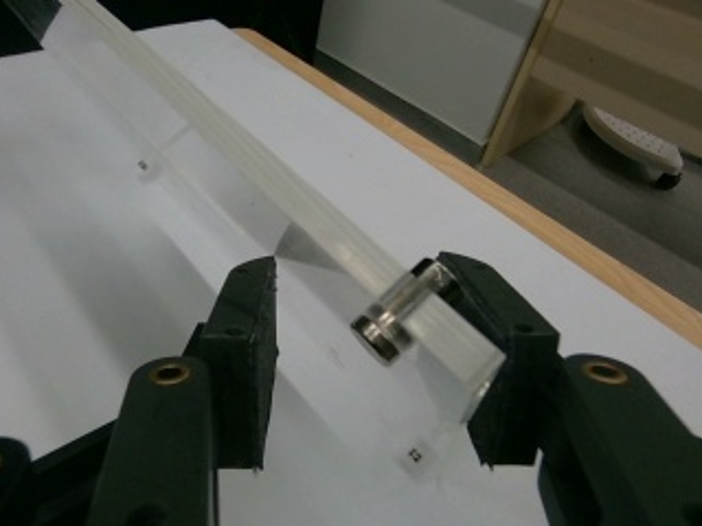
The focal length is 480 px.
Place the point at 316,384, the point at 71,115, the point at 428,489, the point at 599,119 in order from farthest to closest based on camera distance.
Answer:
the point at 599,119
the point at 71,115
the point at 316,384
the point at 428,489

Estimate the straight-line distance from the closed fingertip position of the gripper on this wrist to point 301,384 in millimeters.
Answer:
185

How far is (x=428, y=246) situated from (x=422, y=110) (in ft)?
4.401

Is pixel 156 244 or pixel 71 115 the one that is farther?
pixel 71 115

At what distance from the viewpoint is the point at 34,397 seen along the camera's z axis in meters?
0.248

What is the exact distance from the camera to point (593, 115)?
171.4 centimetres

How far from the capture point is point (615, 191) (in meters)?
1.617

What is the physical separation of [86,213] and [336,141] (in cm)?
23.5

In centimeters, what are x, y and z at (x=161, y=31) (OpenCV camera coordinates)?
(-23.6, -28.8, 57.3)

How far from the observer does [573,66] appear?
1.291 m

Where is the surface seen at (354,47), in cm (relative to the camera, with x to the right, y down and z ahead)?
(0.8, -74.2, 163.6)

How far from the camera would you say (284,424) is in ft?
0.870

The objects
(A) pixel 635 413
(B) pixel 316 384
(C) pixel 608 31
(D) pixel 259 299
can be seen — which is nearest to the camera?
(A) pixel 635 413

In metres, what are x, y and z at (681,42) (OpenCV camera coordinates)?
(0.733, -0.493, 1.118)

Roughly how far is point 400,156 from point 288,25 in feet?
3.749

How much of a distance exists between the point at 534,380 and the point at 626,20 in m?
1.380

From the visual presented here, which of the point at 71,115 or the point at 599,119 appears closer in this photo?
the point at 71,115

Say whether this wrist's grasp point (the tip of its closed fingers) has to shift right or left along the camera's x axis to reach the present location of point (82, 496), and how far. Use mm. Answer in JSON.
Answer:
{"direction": "left", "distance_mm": 36}

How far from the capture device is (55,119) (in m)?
0.421

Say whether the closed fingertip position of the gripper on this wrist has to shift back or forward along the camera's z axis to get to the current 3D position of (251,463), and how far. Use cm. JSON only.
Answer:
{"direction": "back", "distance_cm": 3.5}

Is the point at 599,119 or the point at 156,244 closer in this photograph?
the point at 156,244

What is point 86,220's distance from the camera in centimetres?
34.3

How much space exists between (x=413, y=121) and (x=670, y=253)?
0.850 m

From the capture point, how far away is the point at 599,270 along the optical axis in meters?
0.423

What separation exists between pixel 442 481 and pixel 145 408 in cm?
23.6

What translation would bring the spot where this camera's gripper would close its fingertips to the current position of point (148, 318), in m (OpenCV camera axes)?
(-0.130, 0.027, 0.183)

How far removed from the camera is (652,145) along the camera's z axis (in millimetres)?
1627
